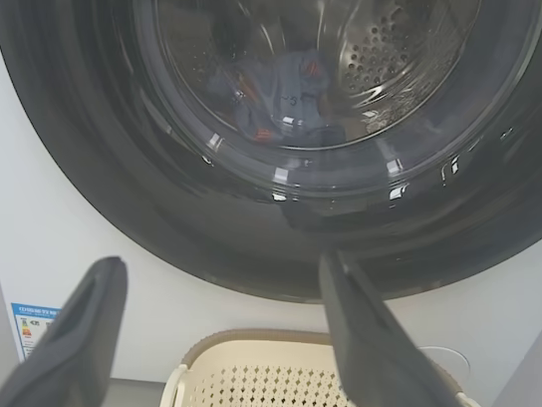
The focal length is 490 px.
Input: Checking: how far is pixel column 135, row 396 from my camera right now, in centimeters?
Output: 57.9 centimeters
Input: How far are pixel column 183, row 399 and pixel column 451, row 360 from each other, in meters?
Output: 0.297 meters
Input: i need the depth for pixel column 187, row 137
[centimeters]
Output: 39.4 centimeters
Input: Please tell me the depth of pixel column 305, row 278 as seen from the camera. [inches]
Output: 16.6 inches
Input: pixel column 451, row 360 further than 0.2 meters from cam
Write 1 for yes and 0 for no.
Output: 1
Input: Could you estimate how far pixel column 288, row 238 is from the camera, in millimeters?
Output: 413 millimeters
